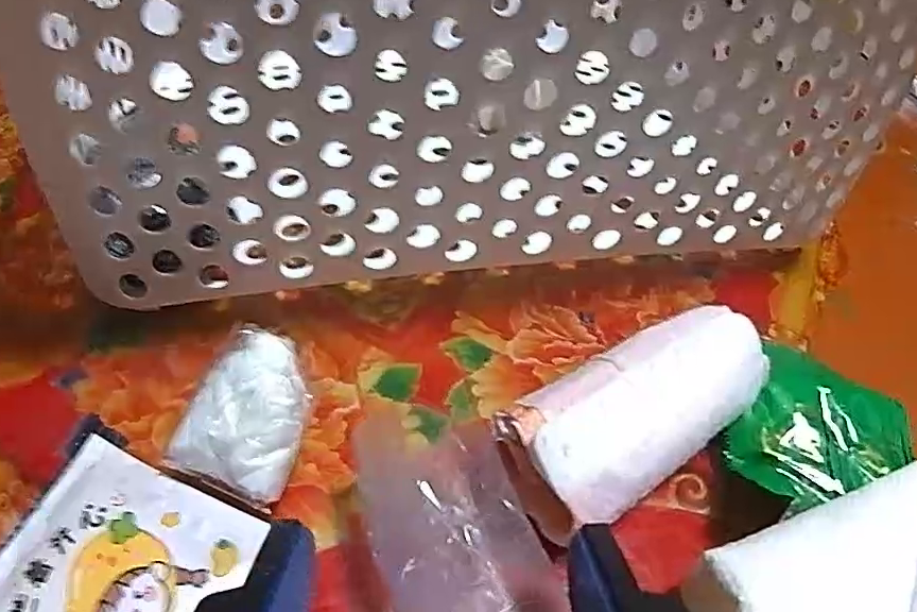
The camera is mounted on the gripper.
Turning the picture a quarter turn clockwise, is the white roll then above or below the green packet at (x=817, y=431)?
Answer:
Above.
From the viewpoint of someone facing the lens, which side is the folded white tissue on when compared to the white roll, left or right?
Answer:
Left.
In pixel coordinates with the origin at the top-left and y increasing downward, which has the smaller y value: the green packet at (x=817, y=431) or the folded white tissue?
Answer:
The green packet.
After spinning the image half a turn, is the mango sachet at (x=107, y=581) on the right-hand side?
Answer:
Yes.
